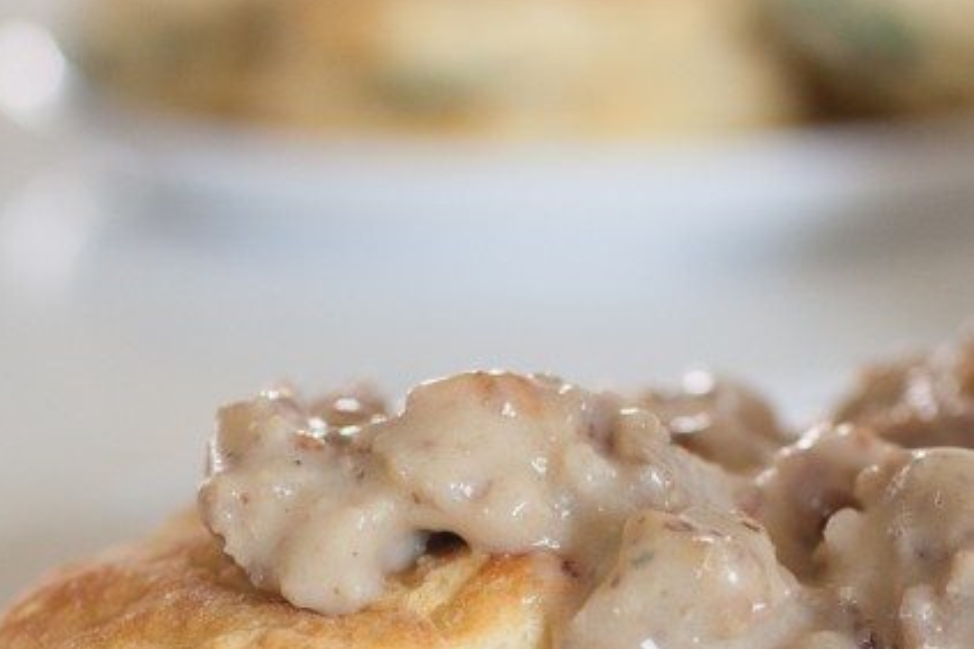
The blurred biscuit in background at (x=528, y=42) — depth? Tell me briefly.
The distance from the camera to the blurred biscuit in background at (x=528, y=42) is 21.2 in.
